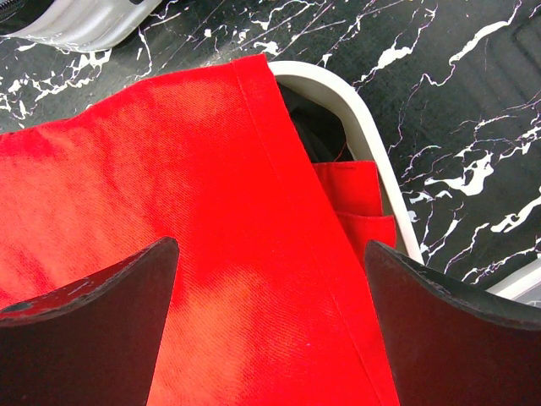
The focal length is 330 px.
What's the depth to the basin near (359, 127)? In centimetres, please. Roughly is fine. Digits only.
21
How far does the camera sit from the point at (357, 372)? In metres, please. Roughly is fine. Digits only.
0.18
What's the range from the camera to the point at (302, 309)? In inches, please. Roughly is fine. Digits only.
7
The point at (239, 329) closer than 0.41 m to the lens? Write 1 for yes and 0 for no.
1
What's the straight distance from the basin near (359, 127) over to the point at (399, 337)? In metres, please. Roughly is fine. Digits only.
0.14
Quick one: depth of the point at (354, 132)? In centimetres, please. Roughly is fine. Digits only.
22
